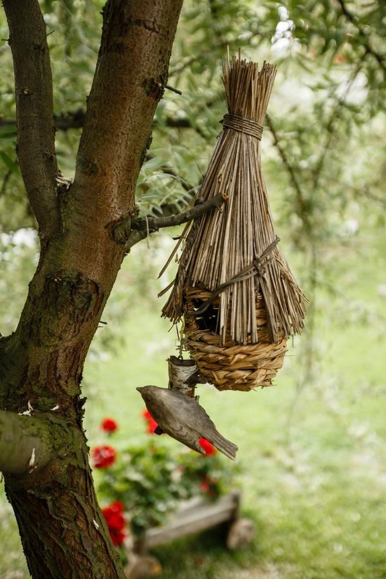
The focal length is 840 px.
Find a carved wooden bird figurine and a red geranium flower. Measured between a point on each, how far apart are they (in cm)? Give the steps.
Carved wooden bird figurine: at (183, 419), depth: about 100.9 cm
Red geranium flower: at (115, 522), depth: about 216.8 cm
Offset across the image: about 48.4 cm
Depth offset = 216.8 - 100.9 = 115.9 cm
Distance = sqrt(offset across the image^2 + depth offset^2) = sqrt(48.4^2 + 115.9^2) = 125.6 cm
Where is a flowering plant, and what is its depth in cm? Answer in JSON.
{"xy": [157, 480], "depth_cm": 244.7}
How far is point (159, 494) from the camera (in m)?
2.402
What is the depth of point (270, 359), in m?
1.048
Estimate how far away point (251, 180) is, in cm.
104.4
